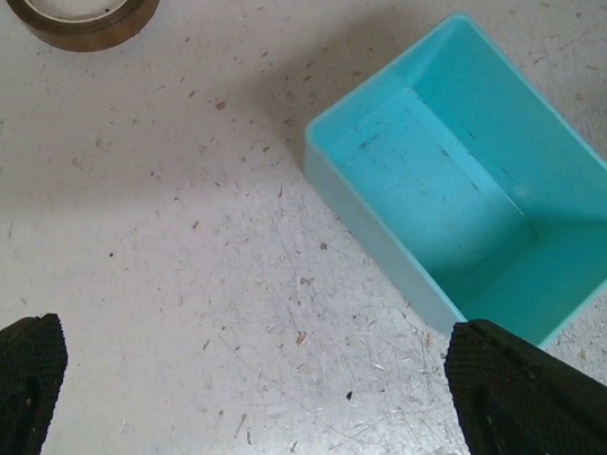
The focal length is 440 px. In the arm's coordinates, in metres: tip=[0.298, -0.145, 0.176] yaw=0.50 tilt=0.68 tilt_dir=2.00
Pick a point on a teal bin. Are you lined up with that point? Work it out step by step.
Teal bin: pixel (474, 195)
Spot straight below the gripper: (246, 312)
Error right in the picture ≈ 0.142 m
Error up in the picture ≈ 0.070 m
Picture right, in the arm's axes = (cos(yaw), sin(yaw)) = (cos(0.50), sin(0.50)) = (0.878, 0.479)
Picture up, in the arm's axes = (-sin(yaw), cos(yaw)) = (-0.479, 0.878)
Move = error right × picture right + error up × picture up = 0.142 × (0.878, 0.479) + 0.070 × (-0.479, 0.878) = (0.091, 0.129) m
Target = tip + move = (0.298, -0.145) + (0.091, 0.129) = (0.389, -0.016) m
Length of the move = √(0.091² + 0.129²) = 0.158 m
Lined up (within 0.02 m)? 0.158 ≥ 0.02, so no
